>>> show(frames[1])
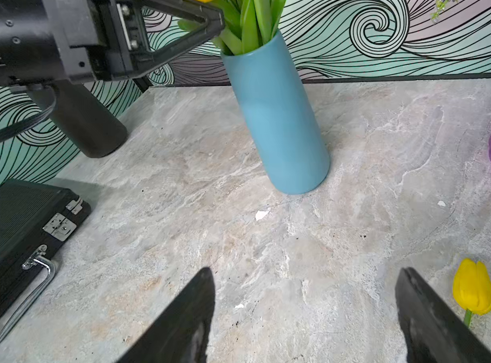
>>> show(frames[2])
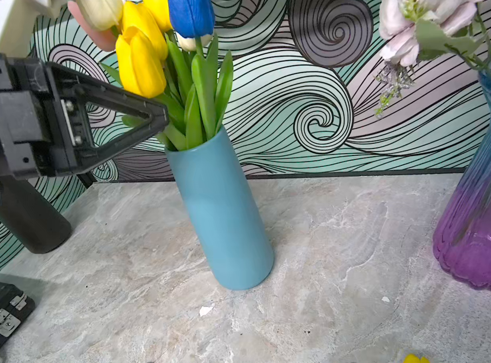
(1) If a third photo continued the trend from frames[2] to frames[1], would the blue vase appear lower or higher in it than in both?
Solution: Higher
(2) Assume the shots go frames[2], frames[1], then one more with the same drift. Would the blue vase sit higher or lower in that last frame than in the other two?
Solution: Higher
